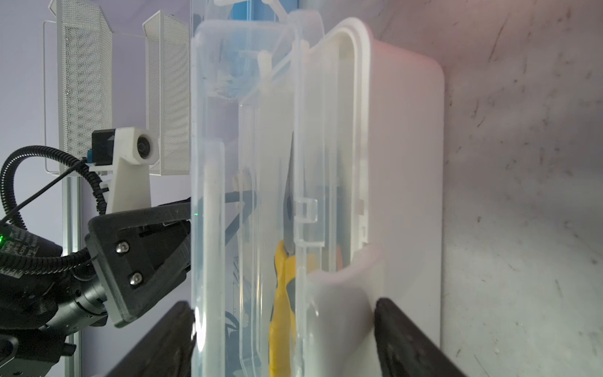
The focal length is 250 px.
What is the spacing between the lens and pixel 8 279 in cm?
17.0

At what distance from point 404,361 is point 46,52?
798mm

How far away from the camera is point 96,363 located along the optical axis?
0.59 m

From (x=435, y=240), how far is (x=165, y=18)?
1.938ft

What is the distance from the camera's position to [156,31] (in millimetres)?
503

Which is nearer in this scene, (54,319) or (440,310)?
(440,310)

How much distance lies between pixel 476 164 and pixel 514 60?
51 millimetres

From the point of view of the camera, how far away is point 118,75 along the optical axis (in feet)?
1.80

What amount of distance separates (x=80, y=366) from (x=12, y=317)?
0.59 metres

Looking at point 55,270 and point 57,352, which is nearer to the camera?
point 55,270

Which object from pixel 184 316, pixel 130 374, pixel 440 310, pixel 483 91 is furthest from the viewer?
pixel 440 310

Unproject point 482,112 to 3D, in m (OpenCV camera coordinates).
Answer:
(0.099, -0.039, 0.143)

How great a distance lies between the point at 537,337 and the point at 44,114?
0.81 meters

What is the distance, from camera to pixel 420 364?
0.232 ft

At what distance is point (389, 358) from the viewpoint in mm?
88

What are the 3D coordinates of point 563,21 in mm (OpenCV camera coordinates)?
(113, -68, 114)

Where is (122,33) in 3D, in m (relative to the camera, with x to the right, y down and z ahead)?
(-0.435, -0.352, 0.542)

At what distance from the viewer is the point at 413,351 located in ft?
0.24

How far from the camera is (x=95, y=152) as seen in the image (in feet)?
0.67

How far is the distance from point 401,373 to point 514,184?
0.10m

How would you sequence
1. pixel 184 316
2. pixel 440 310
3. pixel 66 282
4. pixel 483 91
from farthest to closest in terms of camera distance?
pixel 66 282, pixel 440 310, pixel 483 91, pixel 184 316

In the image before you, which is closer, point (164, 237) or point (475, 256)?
point (475, 256)

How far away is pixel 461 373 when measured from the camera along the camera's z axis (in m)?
0.07
